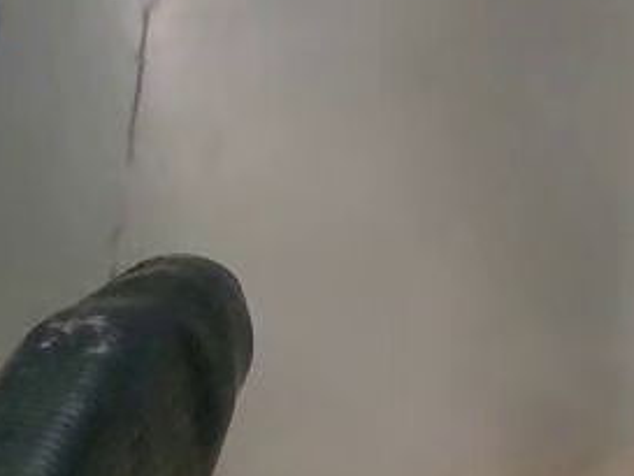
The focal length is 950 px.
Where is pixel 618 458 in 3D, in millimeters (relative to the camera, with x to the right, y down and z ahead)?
(219, 162, 662)

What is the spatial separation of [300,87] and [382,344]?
0.528 ft

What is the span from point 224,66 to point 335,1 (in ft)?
0.159

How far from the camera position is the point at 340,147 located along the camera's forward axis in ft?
1.324

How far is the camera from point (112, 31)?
341 mm

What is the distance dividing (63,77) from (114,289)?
0.270 m

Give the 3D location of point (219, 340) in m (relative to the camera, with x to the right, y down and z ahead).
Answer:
(-0.009, 0.010, 0.095)

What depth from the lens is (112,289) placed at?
3.60 inches

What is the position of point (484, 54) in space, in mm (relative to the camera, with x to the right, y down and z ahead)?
(71, -79, 402)

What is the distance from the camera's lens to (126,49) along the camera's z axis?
0.348 metres

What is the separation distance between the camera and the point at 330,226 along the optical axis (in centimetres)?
42.8

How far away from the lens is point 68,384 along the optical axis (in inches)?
2.83

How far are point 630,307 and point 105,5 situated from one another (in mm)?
359

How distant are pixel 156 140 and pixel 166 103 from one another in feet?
0.053

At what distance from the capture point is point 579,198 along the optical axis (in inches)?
18.70

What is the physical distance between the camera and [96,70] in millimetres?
348

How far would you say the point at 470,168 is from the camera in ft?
1.430
